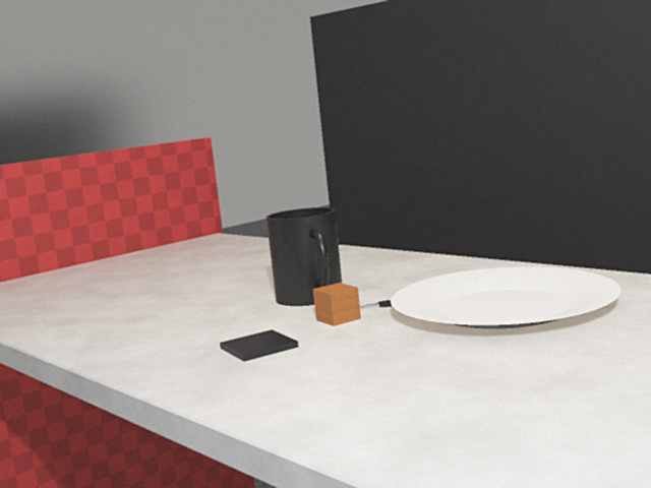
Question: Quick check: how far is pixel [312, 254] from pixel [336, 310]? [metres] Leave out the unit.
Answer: 0.110

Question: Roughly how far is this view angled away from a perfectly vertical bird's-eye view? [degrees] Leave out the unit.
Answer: 80

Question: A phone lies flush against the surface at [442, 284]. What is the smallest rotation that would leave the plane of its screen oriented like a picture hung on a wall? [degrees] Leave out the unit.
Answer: 74

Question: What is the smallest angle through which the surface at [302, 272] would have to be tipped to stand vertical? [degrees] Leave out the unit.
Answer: 0

